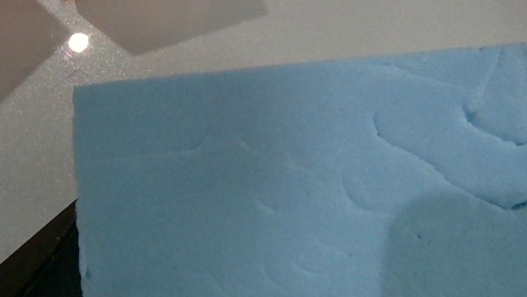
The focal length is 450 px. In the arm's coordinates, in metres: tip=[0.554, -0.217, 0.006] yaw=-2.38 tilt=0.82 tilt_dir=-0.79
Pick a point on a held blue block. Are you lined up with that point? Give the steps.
Held blue block: at (319, 194)
Where the gripper would land if lowered vertically: (278, 183)
Gap right in the image ~ 0.002 m
Gap up in the image ~ -0.005 m
Image right, in the arm's axes = (cos(yaw), sin(yaw)) = (cos(-2.38), sin(-2.38)) = (-0.724, -0.690)
Image up, in the arm's axes = (-sin(yaw), cos(yaw)) = (0.690, -0.724)
Move = gap right * image right + gap up * image up = 0.002 * (-0.724, -0.690) + (-0.005) * (0.690, -0.724) = (-0.005, 0.002) m
Goal = tip + move = (0.554, -0.217) + (-0.005, 0.002) = (0.549, -0.215) m
Length of the move = sqrt((-0.005)**2 + 0.002**2) = 0.005 m
Lined up (within 0.02 m)? 0.005 < 0.02, so yes
